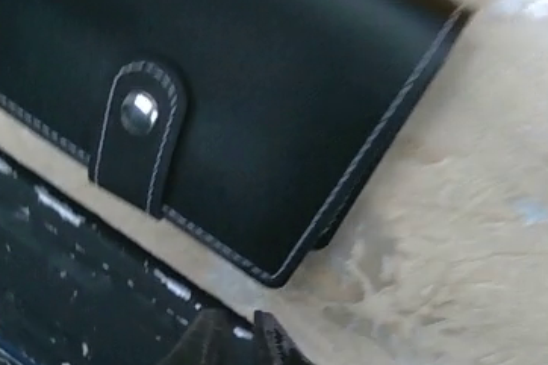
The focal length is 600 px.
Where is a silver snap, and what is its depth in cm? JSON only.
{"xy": [138, 109], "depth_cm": 14.0}
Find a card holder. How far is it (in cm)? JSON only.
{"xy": [229, 62], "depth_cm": 13.4}
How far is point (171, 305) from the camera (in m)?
0.18
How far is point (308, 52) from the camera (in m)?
0.13
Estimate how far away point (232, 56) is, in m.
0.13
